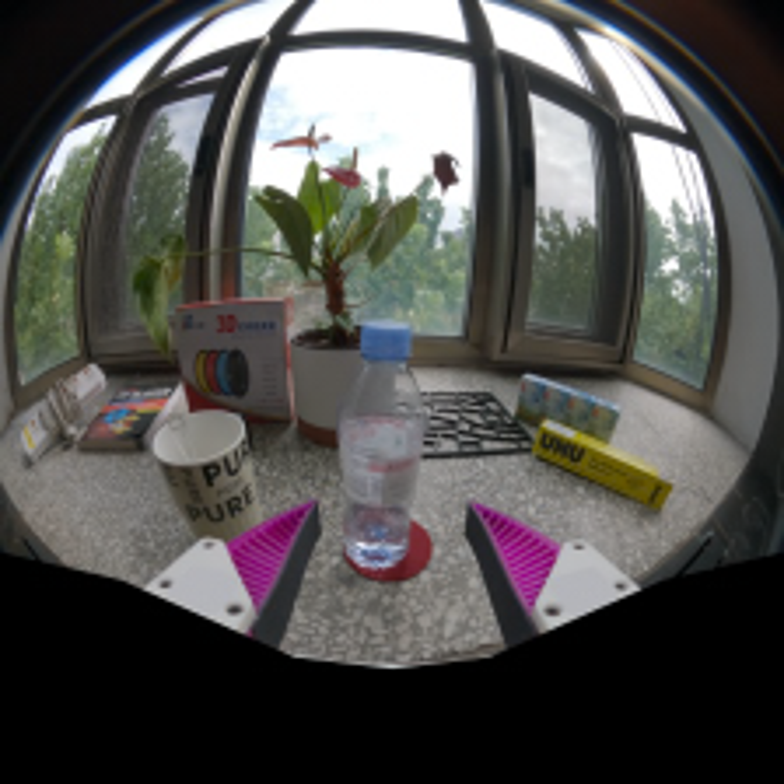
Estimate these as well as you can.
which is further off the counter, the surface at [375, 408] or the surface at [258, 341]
It's the surface at [375, 408].
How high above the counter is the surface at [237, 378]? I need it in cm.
It's 8.2 centimetres up.
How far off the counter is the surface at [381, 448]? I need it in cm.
Its height is 14.5 centimetres.
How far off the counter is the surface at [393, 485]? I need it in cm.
It's 11.3 centimetres up.
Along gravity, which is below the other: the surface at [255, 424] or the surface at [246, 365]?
It's the surface at [255, 424].
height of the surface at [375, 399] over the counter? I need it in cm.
It's 17.5 centimetres up.
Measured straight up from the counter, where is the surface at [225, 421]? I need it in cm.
It's 12.2 centimetres up.
